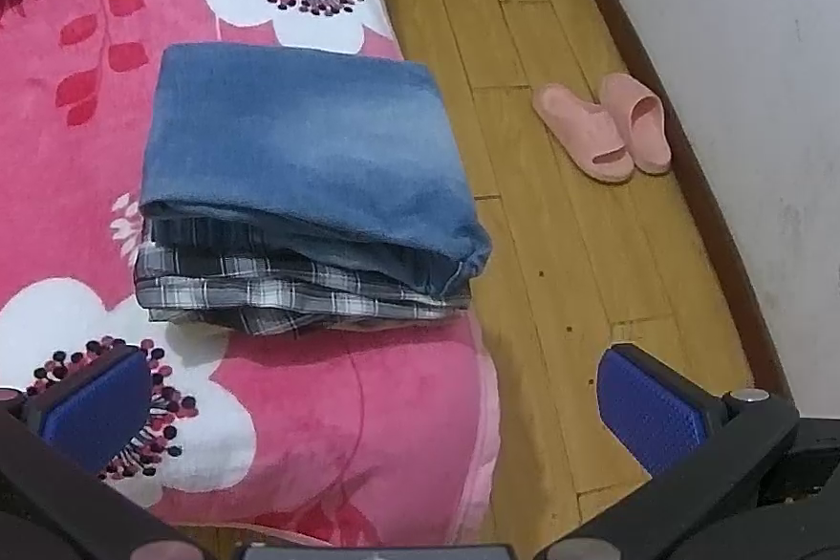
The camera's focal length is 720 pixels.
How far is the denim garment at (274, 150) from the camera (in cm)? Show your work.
True span ≈ 24.1 cm
Opposite edges: (151, 126), (470, 190)
Span in pixels = √((470 - 151)² + (190 - 126)²) = 325 px
Depth = focal length · true span / span in pixels = 720 · 24.1 / 325 = 53.4 cm
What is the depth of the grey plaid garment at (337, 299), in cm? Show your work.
True span ≈ 24.2 cm
Opposite edges: (135, 282), (462, 310)
Span in pixels = √((462 - 135)² + (310 - 282)²) = 328 px
Depth = focal length · true span / span in pixels = 720 · 24.2 / 328 = 53.1 cm
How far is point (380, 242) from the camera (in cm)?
49.7
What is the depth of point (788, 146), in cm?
100.5
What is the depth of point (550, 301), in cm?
114.2
